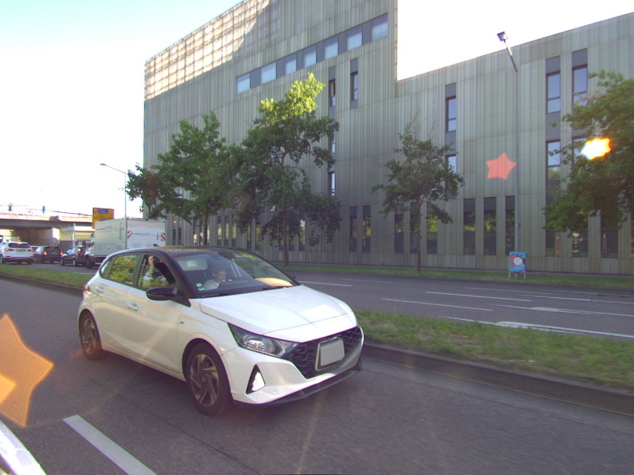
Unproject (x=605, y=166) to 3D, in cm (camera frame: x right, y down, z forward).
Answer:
(1145, -274, 1581)

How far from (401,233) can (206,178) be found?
17333mm

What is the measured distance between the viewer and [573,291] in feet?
46.5

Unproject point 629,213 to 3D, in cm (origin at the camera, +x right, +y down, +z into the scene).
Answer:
(1641, -120, 2092)

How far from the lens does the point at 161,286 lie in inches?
223

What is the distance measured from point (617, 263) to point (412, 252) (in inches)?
467

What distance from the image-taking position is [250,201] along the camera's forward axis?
29.1 meters

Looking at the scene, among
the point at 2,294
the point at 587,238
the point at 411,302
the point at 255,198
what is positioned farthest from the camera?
the point at 255,198

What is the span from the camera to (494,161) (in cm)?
2530

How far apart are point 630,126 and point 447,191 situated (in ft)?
30.1

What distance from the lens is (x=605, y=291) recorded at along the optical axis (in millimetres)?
14585

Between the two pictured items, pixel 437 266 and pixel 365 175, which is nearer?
pixel 437 266

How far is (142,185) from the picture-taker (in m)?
38.3

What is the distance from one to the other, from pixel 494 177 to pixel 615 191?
7745mm

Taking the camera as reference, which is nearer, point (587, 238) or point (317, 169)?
point (587, 238)

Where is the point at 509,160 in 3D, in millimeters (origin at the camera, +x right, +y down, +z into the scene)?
(11985, -4703, 24742)

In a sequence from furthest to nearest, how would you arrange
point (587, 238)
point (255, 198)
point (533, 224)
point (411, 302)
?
point (255, 198)
point (533, 224)
point (587, 238)
point (411, 302)

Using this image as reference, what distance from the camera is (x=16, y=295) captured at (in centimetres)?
1165

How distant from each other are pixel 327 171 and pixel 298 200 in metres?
3.86

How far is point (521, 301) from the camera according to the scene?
1084cm

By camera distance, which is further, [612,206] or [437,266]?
[437,266]

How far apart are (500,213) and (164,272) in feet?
78.0

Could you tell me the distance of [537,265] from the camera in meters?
23.6
